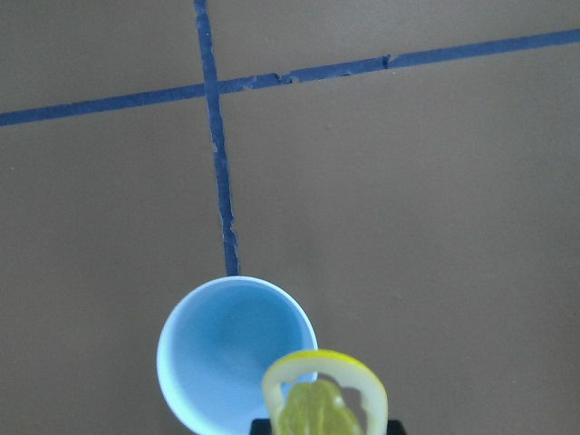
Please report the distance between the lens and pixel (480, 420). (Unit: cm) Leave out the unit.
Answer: 27.2
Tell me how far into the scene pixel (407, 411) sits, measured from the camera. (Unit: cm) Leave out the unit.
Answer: 27.4
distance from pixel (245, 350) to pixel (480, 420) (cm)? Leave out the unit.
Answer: 16.0
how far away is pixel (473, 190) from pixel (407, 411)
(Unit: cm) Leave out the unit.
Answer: 15.5
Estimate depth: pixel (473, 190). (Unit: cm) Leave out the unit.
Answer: 29.0
